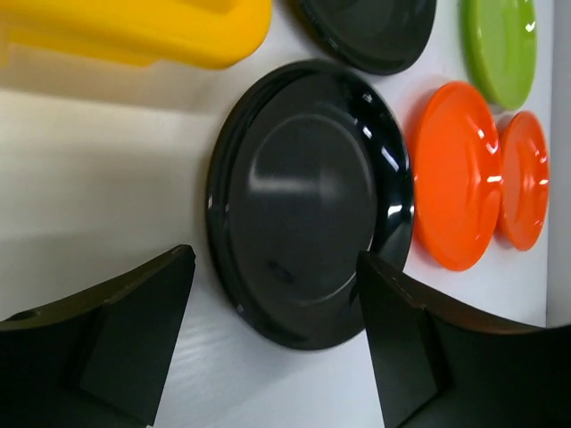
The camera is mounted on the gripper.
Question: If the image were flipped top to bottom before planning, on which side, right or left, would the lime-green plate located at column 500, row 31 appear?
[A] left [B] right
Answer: B

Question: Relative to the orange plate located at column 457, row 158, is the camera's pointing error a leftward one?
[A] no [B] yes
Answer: B

